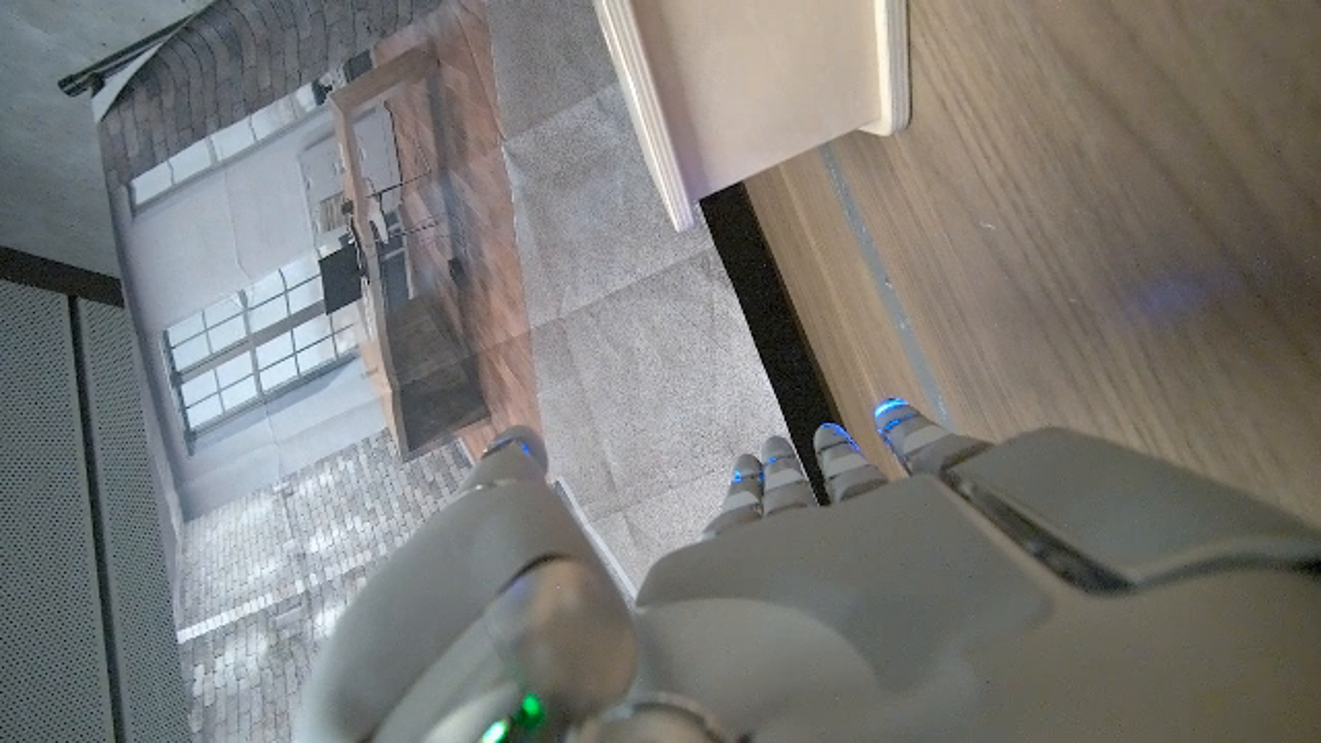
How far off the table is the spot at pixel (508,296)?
~31.2 cm.
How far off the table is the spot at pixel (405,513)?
~50.4 cm.
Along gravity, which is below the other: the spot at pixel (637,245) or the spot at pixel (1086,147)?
The spot at pixel (1086,147).
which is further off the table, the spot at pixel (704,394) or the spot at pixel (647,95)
The spot at pixel (704,394).
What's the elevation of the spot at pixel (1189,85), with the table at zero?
~0.0 cm.
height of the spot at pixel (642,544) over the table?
~24.0 cm.
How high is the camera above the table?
~11.8 cm.
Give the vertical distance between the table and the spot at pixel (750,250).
~2.0 cm.
